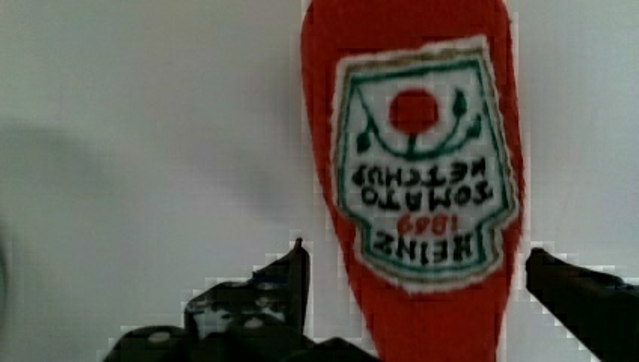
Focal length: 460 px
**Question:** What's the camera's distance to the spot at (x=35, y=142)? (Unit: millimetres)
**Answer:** Around 183 millimetres.

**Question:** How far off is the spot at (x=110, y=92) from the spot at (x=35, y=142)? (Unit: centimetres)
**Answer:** The distance is about 3.5 centimetres.

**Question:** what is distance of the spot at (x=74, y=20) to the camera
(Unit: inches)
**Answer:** I'd estimate 7.4 inches.

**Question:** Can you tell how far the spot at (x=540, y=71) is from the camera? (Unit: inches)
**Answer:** 7.4 inches from the camera.

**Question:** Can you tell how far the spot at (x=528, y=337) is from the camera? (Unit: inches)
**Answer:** 7.7 inches, roughly.

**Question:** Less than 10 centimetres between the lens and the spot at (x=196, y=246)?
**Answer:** no

